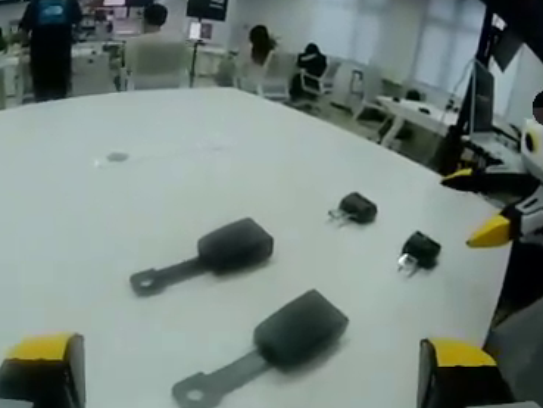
- depth of the spot at pixel (365,367)
A: 5 cm B: 11 cm C: 54 cm D: 25 cm
- D
- closer to camera: the spot at pixel (12,89) or the spot at pixel (402,21)?
A: the spot at pixel (12,89) B: the spot at pixel (402,21)
- A
- Of the spot at pixel (90,64) and the spot at pixel (493,327), which sits deeper in the scene?
A: the spot at pixel (90,64) B: the spot at pixel (493,327)
- A
- Can you tell me whether the spot at pixel (50,19) or the spot at pixel (474,379) is closer to the camera?
A: the spot at pixel (50,19) B: the spot at pixel (474,379)
- B
- Measure how far the spot at pixel (90,64) and the spot at pixel (12,89) are from each other.
A: 49 cm B: 81 cm
- B
- What is the true 3D distance from the spot at pixel (402,21) to the spot at pixel (365,367)?
A: 579 cm B: 1093 cm C: 2063 cm D: 307 cm
- A
